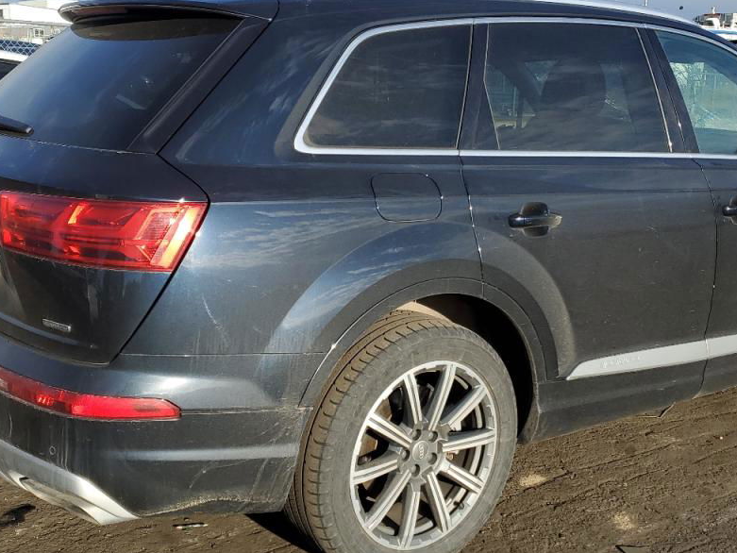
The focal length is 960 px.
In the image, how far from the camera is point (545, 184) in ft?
10.8

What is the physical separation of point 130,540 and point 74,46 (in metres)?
1.73

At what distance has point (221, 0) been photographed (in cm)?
300

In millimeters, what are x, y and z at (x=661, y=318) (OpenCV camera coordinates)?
(1143, 164, 3661)

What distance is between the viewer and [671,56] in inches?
154

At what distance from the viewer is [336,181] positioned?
285cm

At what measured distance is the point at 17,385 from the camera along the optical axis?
2.74m

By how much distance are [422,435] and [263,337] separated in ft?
2.29

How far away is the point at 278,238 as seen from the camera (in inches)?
106

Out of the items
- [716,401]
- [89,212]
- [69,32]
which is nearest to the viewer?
[89,212]

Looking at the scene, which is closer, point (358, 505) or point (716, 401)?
point (358, 505)

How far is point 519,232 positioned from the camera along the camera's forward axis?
318 centimetres

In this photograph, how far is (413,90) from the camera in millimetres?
3136

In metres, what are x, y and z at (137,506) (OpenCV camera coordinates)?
(-0.64, 0.64, 2.71)

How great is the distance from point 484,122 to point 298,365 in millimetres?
1110

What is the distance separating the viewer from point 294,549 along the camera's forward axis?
3400mm

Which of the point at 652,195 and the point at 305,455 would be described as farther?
the point at 652,195

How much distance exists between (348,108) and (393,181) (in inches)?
10.4

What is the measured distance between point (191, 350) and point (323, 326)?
1.25 feet

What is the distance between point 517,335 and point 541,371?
7.0 inches

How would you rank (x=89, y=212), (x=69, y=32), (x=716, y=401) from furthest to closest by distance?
1. (x=716, y=401)
2. (x=69, y=32)
3. (x=89, y=212)

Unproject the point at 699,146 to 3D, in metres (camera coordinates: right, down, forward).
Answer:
(1.38, -0.54, 3.89)

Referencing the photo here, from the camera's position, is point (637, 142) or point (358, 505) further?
point (637, 142)
